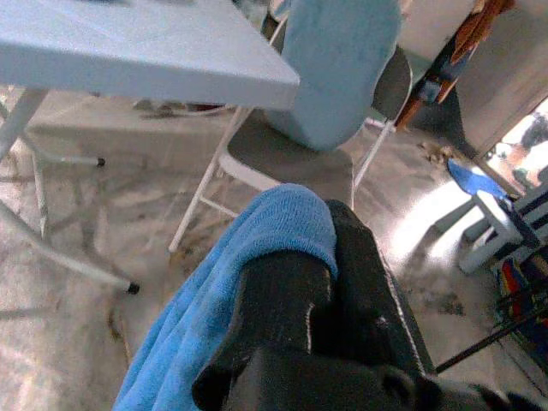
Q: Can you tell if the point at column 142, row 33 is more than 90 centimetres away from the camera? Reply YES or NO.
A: NO
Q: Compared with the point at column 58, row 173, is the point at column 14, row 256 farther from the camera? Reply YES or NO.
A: NO
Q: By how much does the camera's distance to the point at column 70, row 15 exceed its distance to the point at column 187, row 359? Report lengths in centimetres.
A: 32.2
